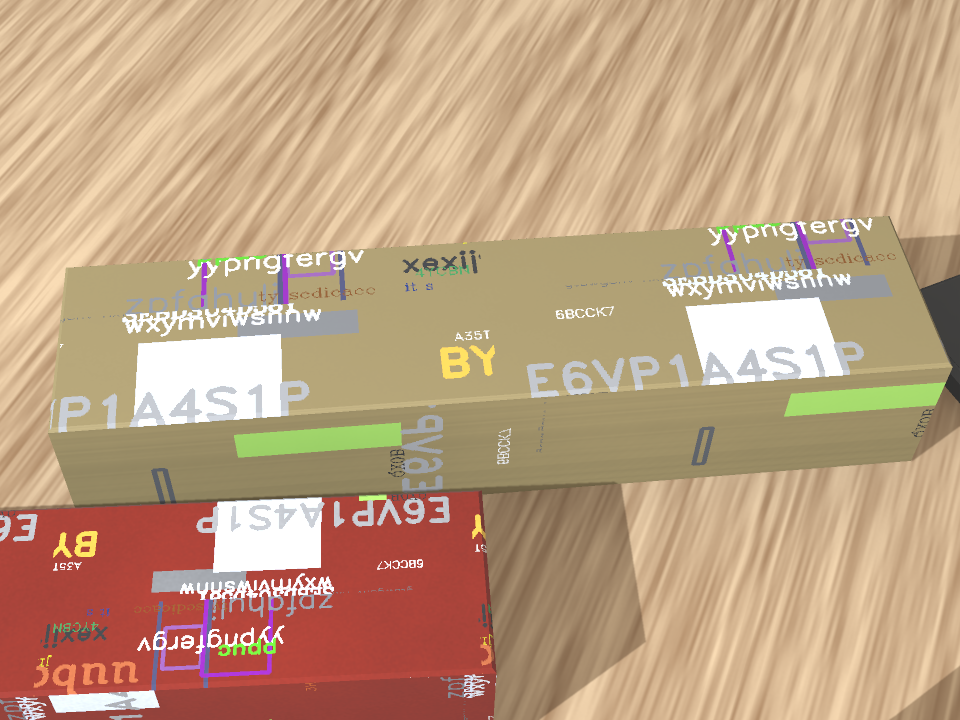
Relative to the surface at (322, 592), how far back does the surface at (306, 281) sit (cm)?
Answer: 5.1 cm
Relative to the surface at (166, 585), how far back does the surface at (587, 336) sit (cm)?
Answer: 4.2 cm
Relative to the surface at (719, 392), how far back does the surface at (287, 205) sit (cm)?
Answer: 8.2 cm
